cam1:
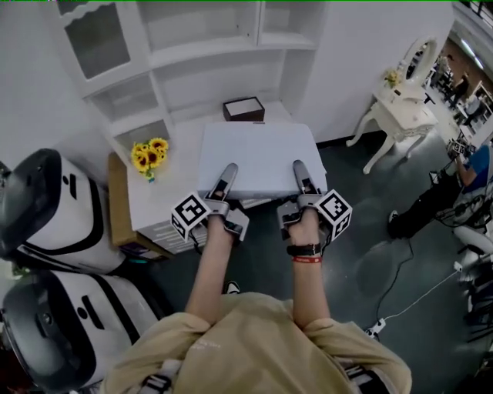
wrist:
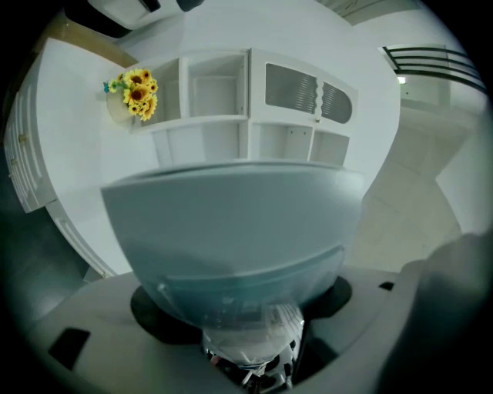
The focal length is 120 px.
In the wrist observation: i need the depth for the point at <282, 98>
Approx. 14.8 inches.
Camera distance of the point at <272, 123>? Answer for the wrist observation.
Approx. 20.8 inches.
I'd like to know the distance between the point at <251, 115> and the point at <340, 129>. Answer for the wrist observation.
Approx. 20.2 inches.
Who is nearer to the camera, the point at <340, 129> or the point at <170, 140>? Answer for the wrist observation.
The point at <340, 129>.
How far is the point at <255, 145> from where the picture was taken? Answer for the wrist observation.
Approx. 27.5 inches.
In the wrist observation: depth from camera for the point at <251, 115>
Approx. 15.5 inches.
